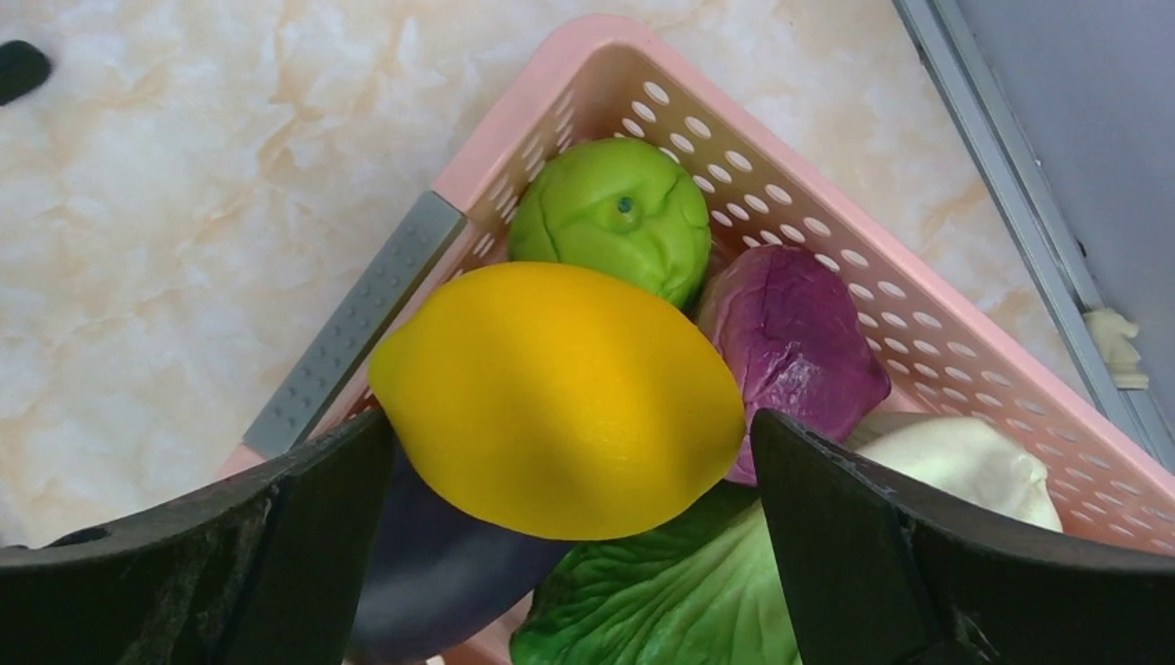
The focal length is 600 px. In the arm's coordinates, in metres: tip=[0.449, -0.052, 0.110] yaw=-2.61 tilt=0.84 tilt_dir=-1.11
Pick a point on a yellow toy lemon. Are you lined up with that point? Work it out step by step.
Yellow toy lemon: at (556, 388)
Spot straight below the gripper: (572, 419)
Error right in the picture ~ -0.005 m
Error up in the picture ~ 0.011 m
Picture right, in the arm's axes = (cos(yaw), sin(yaw)) = (cos(-2.61), sin(-2.61)) = (-0.862, -0.507)
Picture up, in the arm's axes = (-sin(yaw), cos(yaw)) = (0.507, -0.862)
Move = error right * picture right + error up * picture up = -0.005 * (-0.862, -0.507) + 0.011 * (0.507, -0.862) = (0.010, -0.007) m
New position = tip + move = (0.449, -0.052) + (0.010, -0.007) = (0.459, -0.059) m
Length of the move = sqrt(0.010**2 + (-0.007)**2) = 0.012 m
Lined up (within 0.02 m)? 0.012 < 0.02, so yes
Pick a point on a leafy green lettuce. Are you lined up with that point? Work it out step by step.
Leafy green lettuce: at (663, 596)
Spot straight below the gripper: (572, 419)
Error right in the picture ~ 0.028 m
Error up in the picture ~ -0.057 m
Picture right, in the arm's axes = (cos(yaw), sin(yaw)) = (cos(-2.61), sin(-2.61)) = (-0.862, -0.507)
Picture up, in the arm's axes = (-sin(yaw), cos(yaw)) = (0.507, -0.862)
Move = error right * picture right + error up * picture up = 0.028 * (-0.862, -0.507) + (-0.057) * (0.507, -0.862) = (-0.053, 0.035) m
New position = tip + move = (0.449, -0.052) + (-0.053, 0.035) = (0.396, -0.017) m
Length of the move = sqrt((-0.053)**2 + 0.035**2) = 0.064 m
Lined up (within 0.02 m)? 0.064 >= 0.02, so no
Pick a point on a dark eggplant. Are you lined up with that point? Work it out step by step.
Dark eggplant: at (455, 568)
Spot straight below the gripper: (572, 419)
Error right in the picture ~ -0.032 m
Error up in the picture ~ -0.045 m
Picture right, in the arm's axes = (cos(yaw), sin(yaw)) = (cos(-2.61), sin(-2.61)) = (-0.862, -0.507)
Picture up, in the arm's axes = (-sin(yaw), cos(yaw)) = (0.507, -0.862)
Move = error right * picture right + error up * picture up = -0.032 * (-0.862, -0.507) + (-0.045) * (0.507, -0.862) = (0.005, 0.055) m
New position = tip + move = (0.449, -0.052) + (0.005, 0.055) = (0.454, 0.003) m
Length of the move = sqrt(0.005**2 + 0.055**2) = 0.055 m
Lined up (within 0.02 m)? 0.055 >= 0.02, so no
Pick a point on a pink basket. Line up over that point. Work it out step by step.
Pink basket: at (606, 83)
Spot straight below the gripper: (572, 419)
Error right in the picture ~ 0.010 m
Error up in the picture ~ 0.089 m
Picture right, in the arm's axes = (cos(yaw), sin(yaw)) = (cos(-2.61), sin(-2.61)) = (-0.862, -0.507)
Picture up, in the arm's axes = (-sin(yaw), cos(yaw)) = (0.507, -0.862)
Move = error right * picture right + error up * picture up = 0.010 * (-0.862, -0.507) + 0.089 * (0.507, -0.862) = (0.037, -0.082) m
New position = tip + move = (0.449, -0.052) + (0.037, -0.082) = (0.486, -0.134) m
Length of the move = sqrt(0.037**2 + (-0.082)**2) = 0.090 m
Lined up already (within 0.02 m)? 0.090 >= 0.02, so no
